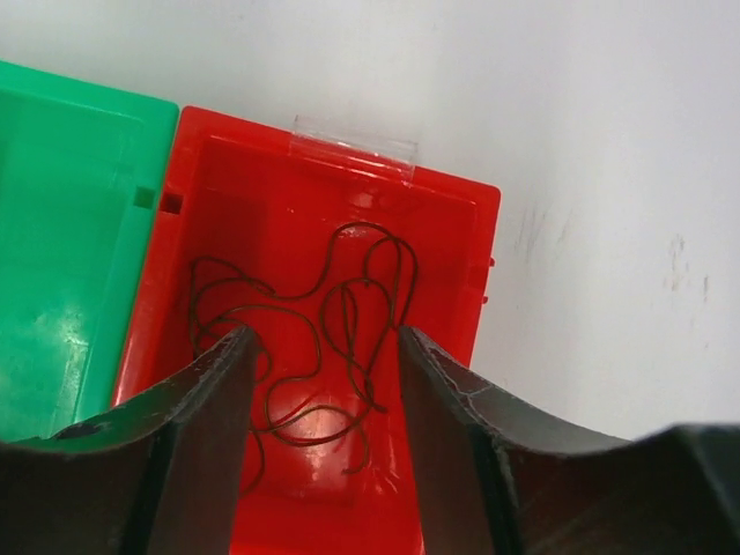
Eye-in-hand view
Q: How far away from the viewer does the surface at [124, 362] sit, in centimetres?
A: 15.8 centimetres
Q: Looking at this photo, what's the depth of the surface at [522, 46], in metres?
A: 0.283 metres
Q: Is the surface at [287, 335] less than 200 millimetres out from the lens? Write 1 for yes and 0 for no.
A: 0
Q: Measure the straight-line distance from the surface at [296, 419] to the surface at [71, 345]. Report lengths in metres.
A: 0.112 metres
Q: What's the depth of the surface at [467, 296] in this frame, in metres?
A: 0.187 metres
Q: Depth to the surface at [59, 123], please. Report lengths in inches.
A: 6.9 inches
